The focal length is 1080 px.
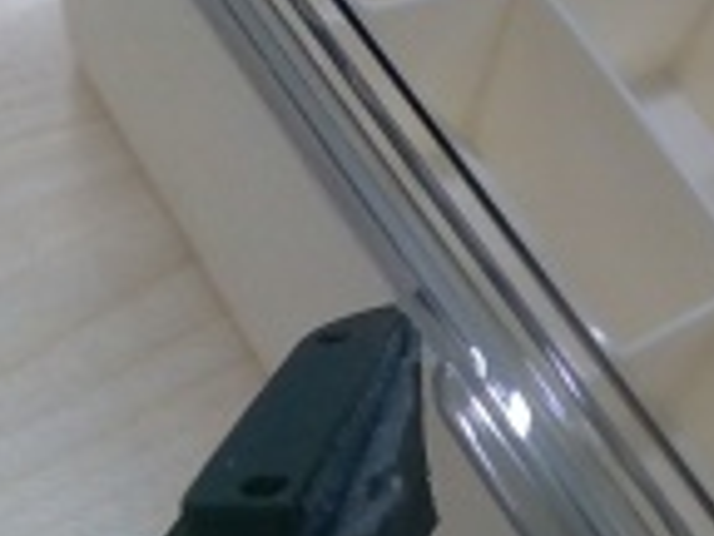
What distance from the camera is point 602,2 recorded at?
0.191 metres

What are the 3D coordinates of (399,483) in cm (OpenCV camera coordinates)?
(0.4, 1.7, 8.5)

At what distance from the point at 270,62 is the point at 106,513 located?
0.298 ft

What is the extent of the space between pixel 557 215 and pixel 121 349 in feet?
0.243

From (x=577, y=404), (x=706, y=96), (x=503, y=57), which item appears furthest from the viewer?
(x=706, y=96)

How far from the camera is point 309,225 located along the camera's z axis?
0.123 metres

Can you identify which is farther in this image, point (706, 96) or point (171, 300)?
point (706, 96)

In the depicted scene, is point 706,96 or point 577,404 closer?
point 577,404

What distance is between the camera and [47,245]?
0.187 metres

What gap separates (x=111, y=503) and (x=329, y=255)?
6.7 cm

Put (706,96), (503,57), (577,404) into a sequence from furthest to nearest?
(706,96) → (503,57) → (577,404)

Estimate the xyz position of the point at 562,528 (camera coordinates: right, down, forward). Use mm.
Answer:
(16, 20, 80)

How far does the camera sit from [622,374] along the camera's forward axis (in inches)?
3.38

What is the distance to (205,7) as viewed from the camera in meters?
0.105

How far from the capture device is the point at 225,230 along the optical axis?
0.169 meters

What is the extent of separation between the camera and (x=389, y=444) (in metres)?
0.084

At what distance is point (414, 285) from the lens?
9.1 centimetres

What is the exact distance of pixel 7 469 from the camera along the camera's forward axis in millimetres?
168

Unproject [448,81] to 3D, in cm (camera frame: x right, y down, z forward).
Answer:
(1.6, -3.1, 18.3)

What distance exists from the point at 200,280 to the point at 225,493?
12.0 cm

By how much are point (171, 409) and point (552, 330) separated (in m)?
0.101
